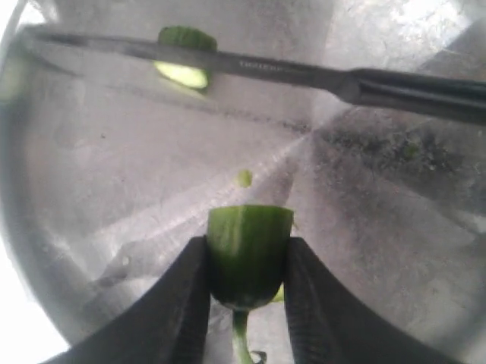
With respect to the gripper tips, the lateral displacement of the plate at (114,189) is 2 inches left.
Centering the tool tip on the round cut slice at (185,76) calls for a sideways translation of 1 inch left.
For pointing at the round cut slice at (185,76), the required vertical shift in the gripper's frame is up.
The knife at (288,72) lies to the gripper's right.
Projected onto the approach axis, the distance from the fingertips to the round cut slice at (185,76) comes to 2 inches.
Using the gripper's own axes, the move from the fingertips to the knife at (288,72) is 1 inch right, 2 inches up and 2 inches forward.
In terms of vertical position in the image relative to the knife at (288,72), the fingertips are further down.
